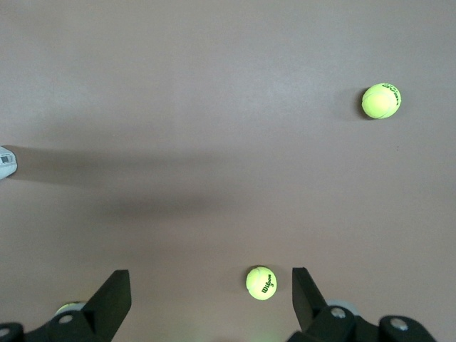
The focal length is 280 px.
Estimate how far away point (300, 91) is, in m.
0.56
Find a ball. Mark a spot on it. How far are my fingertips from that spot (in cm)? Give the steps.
Where the fingertips would meet: at (211, 272), depth ≈ 16.4 cm
Ball: at (382, 97), depth ≈ 50.8 cm
Forward = object depth - fingertip depth = 50.8 - 16.4 = 34.4 cm
Right of the fingertips ≈ 29.4 cm
Down from the fingertips ≈ -19.7 cm
Straight-line distance = √(forward² + right² + down²) = √(34.4² + 29.4² + (-19.7)²) = 49.4 cm
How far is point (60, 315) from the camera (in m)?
0.10
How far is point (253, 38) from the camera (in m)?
0.55
